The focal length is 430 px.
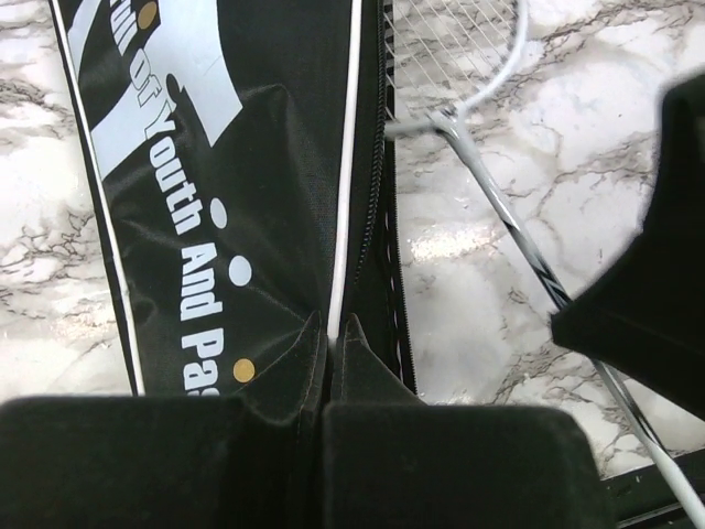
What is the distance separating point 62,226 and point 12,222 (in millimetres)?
26

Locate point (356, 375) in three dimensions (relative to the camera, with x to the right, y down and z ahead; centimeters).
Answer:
(0.0, 2.2, 9.1)

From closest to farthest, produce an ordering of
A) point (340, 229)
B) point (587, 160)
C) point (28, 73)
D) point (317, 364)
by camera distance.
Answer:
point (317, 364), point (340, 229), point (28, 73), point (587, 160)

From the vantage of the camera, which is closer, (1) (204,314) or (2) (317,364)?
(2) (317,364)

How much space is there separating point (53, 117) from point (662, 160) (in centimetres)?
29.9

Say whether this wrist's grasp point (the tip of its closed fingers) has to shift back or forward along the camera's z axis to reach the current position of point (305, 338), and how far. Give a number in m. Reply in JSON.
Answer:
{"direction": "back", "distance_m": 0.031}

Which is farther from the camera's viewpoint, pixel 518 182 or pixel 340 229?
pixel 518 182

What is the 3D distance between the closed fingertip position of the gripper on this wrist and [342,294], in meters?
0.027

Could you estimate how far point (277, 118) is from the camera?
152 mm

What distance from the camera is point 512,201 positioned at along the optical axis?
28.9cm

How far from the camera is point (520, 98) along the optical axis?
30.3cm

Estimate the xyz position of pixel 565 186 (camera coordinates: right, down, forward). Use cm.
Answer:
(14.6, -5.8, 29.7)

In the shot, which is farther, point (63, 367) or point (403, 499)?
point (63, 367)

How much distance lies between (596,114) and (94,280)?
351 millimetres

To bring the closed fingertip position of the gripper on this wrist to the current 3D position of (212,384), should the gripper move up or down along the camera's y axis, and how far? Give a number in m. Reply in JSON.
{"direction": "down", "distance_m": 0.028}

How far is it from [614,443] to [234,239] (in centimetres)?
26.7

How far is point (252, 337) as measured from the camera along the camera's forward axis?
0.542 ft

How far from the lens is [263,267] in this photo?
0.160 m

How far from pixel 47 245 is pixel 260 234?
0.159 meters

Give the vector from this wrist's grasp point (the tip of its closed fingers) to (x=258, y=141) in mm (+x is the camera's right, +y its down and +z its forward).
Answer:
(-29, -66, 9)

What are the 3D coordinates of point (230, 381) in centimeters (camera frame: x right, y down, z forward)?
(-5.0, 4.5, 17.2)

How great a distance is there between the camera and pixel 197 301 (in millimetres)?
181

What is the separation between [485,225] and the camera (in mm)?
283

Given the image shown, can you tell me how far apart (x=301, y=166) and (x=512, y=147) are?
20.5 cm

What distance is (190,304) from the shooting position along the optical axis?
18.4 centimetres

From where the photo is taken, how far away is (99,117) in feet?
0.715

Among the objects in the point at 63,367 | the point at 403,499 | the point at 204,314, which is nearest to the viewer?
the point at 403,499
